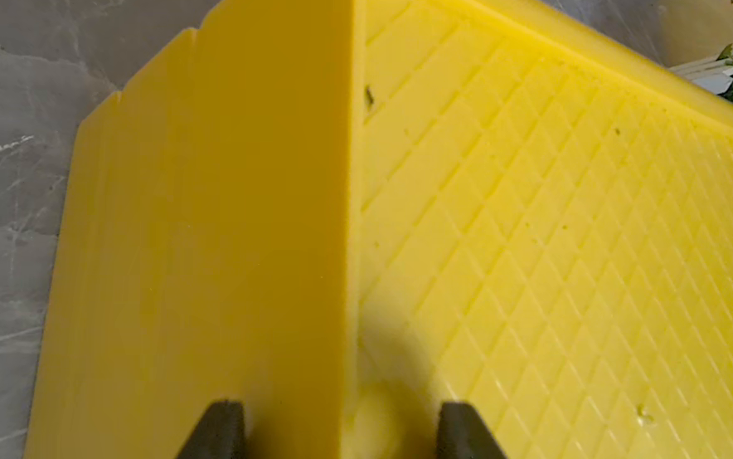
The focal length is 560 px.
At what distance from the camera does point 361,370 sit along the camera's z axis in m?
0.086

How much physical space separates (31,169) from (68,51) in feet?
0.189

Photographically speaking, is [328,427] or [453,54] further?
[453,54]

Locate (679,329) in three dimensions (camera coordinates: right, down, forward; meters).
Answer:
(0.077, 0.021, 0.149)

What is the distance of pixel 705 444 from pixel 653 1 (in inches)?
27.26

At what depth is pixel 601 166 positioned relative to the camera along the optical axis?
0.442 feet

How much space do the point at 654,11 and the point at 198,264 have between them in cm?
75.1

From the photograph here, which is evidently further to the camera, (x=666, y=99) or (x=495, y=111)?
(x=666, y=99)

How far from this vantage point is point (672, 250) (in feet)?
0.496

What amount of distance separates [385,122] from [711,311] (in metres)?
0.116

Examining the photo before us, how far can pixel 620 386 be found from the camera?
0.431 ft

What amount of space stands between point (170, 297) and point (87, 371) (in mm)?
71

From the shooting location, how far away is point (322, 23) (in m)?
0.091

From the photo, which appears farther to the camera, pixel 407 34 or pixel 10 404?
pixel 10 404

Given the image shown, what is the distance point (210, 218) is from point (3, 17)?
0.675ft

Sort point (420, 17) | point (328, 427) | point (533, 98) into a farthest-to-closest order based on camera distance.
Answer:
point (533, 98) → point (420, 17) → point (328, 427)

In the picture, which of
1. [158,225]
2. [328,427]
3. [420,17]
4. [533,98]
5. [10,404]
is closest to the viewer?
[328,427]

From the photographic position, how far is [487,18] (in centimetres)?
11.2

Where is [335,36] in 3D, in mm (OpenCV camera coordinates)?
(-5, -30, 87)

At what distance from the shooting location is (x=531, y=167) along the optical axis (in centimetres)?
11.8

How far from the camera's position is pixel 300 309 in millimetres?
87

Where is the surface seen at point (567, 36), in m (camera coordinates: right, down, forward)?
(0.047, -0.043, 0.127)

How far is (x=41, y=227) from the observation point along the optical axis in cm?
25.1
